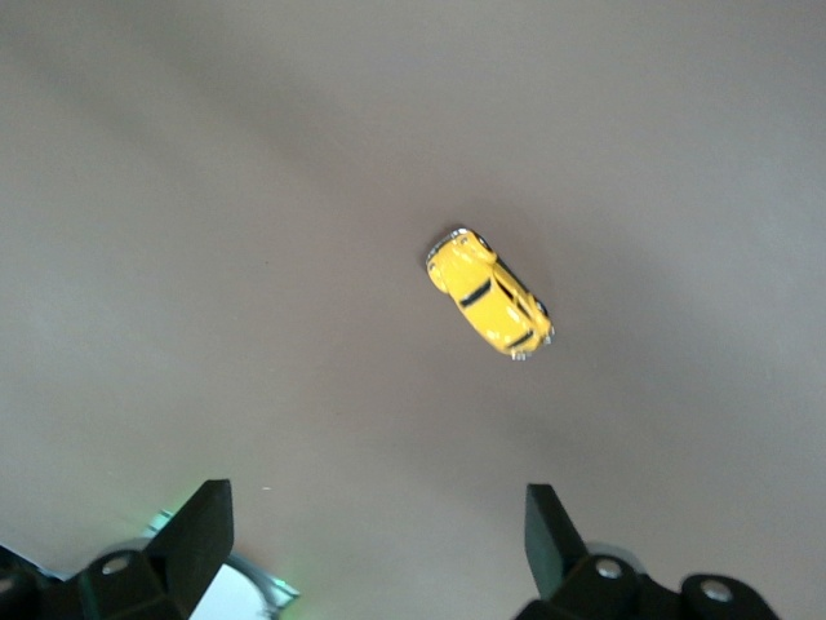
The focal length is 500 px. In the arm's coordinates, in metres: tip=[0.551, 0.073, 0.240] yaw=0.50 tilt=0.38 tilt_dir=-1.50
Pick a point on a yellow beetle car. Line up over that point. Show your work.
Yellow beetle car: pixel (466, 270)
Where the gripper would land: (446, 262)
Error right in the picture ≈ 0.014 m
Error up in the picture ≈ -0.003 m
Picture right, in the arm's axes = (cos(yaw), sin(yaw)) = (cos(0.50), sin(0.50)) = (0.878, 0.479)
Picture up, in the arm's axes = (-sin(yaw), cos(yaw)) = (-0.479, 0.878)
Move = error right × picture right + error up × picture up = 0.014 × (0.878, 0.479) + (-0.003) × (-0.479, 0.878) = (0.014, 0.004) m
Target = tip + move = (0.551, 0.073) + (0.014, 0.004) = (0.565, 0.077) m
Length of the move = √(0.014² + 0.004²) = 0.015 m
Lined up already (within 0.02 m)? 0.015 < 0.02, so yes
